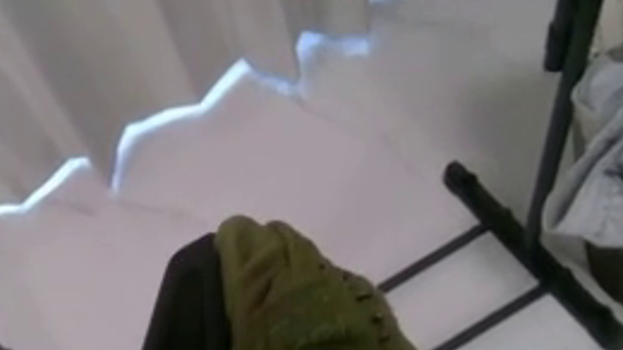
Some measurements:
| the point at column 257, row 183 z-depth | 5 feet |
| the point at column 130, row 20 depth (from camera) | 5 feet |
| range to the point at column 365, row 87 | 5 feet |
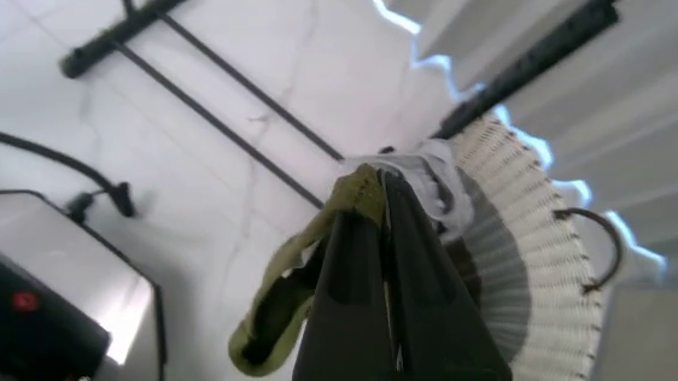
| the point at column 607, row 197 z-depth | 4 feet |
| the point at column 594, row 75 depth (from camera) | 3 feet |
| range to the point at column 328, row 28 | 4 feet |
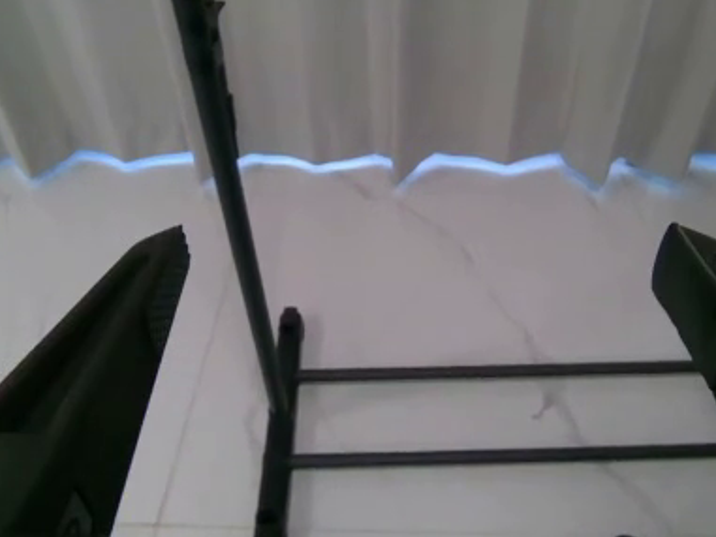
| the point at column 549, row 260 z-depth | 4 feet |
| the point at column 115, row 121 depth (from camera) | 4 feet |
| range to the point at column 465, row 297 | 3 feet |
